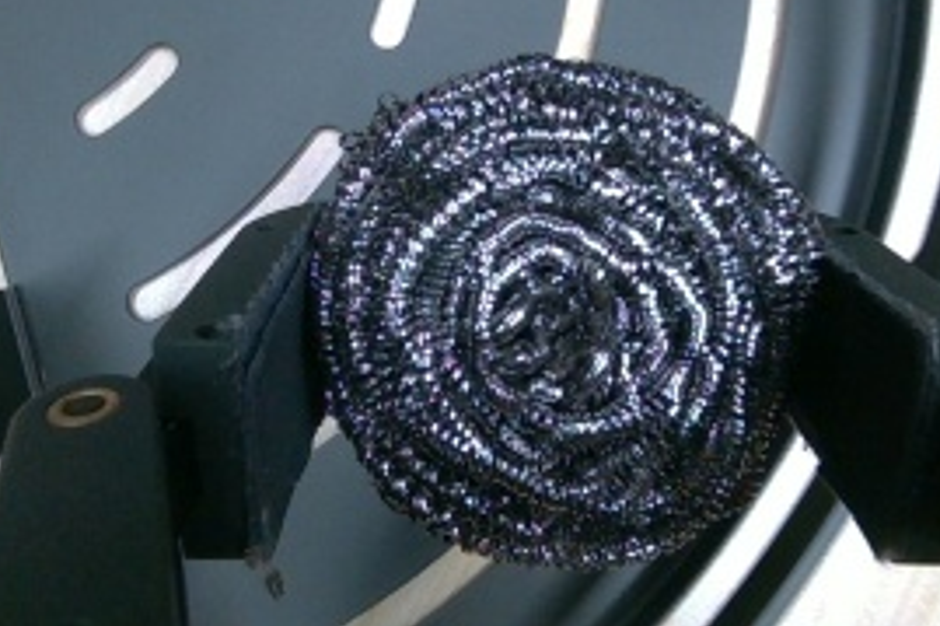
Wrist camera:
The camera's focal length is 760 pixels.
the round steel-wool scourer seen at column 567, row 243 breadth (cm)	5.3
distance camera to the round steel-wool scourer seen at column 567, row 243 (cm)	7.9
